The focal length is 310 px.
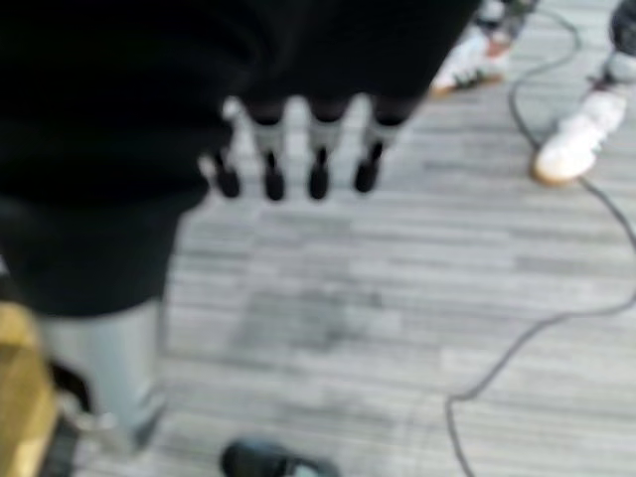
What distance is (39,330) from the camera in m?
0.099

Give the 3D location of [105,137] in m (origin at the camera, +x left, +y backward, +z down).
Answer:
(0.040, -0.065, -0.024)

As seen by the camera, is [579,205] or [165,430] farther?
[579,205]

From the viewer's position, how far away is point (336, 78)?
10.2 cm

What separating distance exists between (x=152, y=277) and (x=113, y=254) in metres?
0.016

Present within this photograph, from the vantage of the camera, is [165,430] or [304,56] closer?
[304,56]

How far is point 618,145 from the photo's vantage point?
0.710 m

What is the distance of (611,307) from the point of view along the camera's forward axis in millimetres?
555

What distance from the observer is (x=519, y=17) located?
71.1 centimetres

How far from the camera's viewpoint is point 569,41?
0.896m

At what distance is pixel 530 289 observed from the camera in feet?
1.927

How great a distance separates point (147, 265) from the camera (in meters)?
0.091

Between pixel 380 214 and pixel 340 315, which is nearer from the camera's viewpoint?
pixel 340 315

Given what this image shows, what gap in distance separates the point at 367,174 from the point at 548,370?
1.839ft

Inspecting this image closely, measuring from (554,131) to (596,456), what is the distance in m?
0.680

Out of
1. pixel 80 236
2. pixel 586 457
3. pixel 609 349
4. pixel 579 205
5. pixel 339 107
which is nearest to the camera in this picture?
pixel 80 236

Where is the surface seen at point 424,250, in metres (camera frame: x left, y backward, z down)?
(-0.250, -0.645, -0.005)

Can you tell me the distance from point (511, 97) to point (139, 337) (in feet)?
3.341

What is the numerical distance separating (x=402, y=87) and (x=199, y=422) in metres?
0.595

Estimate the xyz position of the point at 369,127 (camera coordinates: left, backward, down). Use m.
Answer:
(-0.030, -0.144, -0.058)

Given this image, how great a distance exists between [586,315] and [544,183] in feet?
0.968

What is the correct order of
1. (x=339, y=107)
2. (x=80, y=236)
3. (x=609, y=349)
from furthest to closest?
1. (x=609, y=349)
2. (x=339, y=107)
3. (x=80, y=236)

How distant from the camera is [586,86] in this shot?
80.6 cm
